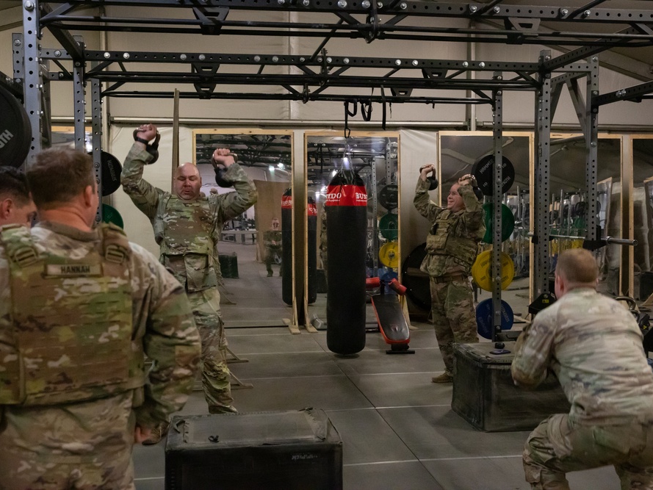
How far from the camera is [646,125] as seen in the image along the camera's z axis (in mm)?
9249

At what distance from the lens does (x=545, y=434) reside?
102 inches

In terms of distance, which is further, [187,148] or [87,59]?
[187,148]

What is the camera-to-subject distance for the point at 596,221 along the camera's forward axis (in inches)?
188

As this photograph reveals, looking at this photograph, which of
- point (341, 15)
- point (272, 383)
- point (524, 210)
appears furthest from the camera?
point (524, 210)

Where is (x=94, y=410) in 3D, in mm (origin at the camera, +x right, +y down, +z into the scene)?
(-644, 458, 1727)

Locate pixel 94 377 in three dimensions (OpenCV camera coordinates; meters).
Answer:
(-0.64, 0.36, 1.72)

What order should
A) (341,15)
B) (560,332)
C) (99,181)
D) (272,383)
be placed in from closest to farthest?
(560,332) < (341,15) < (99,181) < (272,383)

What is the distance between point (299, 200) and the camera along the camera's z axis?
8301 mm

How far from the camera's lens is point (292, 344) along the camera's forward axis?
7227mm

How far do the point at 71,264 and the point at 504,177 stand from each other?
5.16 m

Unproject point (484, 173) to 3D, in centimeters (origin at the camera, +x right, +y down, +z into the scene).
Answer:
(142, -64, 564)

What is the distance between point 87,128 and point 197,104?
1.45 m

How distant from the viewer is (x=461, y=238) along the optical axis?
540 cm

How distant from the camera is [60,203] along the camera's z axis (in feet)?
5.66

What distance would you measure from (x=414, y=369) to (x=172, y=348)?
14.8ft

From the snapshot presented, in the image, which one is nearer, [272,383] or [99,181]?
[99,181]

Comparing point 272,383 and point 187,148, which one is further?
point 187,148

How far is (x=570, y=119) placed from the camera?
903 centimetres

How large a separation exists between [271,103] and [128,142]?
195cm

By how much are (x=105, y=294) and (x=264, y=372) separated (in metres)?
4.36

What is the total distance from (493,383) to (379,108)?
544 centimetres

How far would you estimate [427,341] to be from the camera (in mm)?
7369
